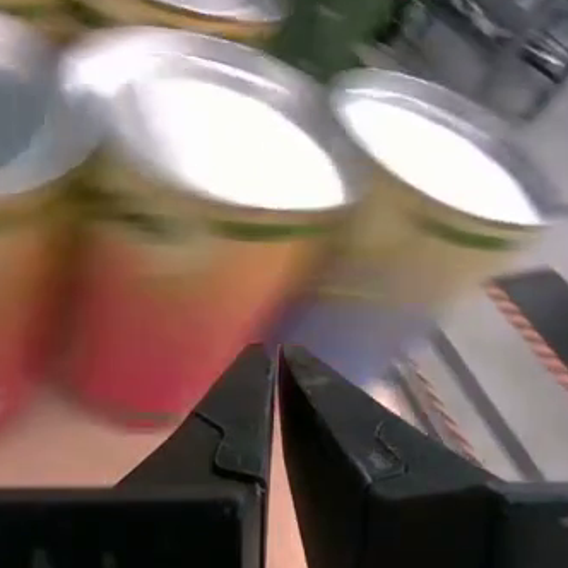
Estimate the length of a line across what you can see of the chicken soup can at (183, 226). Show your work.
Real size: about 5.5 cm
Endpoints: (85, 226), (335, 227)
Size in pixels = sqrt((335 - 85)^2 + (227 - 226)^2) = 250 px
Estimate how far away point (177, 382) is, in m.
0.156
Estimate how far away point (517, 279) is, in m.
2.158
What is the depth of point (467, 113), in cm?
18.5
